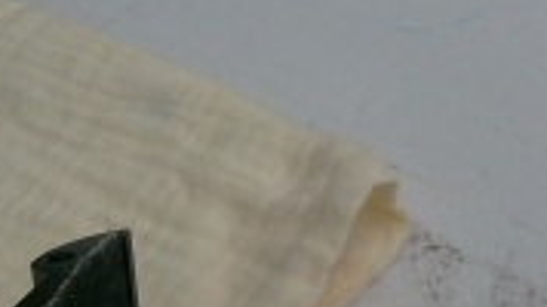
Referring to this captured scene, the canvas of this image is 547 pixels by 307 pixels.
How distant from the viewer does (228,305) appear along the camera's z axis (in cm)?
16.3

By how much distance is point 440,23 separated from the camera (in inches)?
9.73

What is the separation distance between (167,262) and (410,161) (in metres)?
0.076

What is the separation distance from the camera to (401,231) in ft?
0.582

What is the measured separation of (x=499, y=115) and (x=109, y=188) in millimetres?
121

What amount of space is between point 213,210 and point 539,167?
9.5 centimetres

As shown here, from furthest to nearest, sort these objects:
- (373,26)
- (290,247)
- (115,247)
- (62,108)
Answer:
(373,26), (62,108), (290,247), (115,247)

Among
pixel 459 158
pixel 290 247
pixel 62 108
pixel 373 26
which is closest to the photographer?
pixel 290 247

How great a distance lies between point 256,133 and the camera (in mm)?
194

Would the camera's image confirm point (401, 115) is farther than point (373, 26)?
No

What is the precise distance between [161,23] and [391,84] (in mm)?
91

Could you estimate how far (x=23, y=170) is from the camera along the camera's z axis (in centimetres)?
20.6

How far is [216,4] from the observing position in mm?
265

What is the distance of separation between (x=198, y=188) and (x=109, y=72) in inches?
2.17

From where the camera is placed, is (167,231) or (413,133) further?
(413,133)

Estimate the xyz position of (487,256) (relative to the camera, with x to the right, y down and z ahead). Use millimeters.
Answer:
(56, 27, 169)

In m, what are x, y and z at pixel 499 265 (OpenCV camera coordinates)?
(0.059, 0.029, 0.167)

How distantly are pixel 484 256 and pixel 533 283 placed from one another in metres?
0.014

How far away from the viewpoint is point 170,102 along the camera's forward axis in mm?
207

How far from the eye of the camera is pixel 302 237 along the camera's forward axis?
168mm

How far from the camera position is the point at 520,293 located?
0.525ft

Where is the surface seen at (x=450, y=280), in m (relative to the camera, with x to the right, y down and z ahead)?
(0.045, 0.032, 0.165)

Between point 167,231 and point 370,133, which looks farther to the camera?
point 370,133
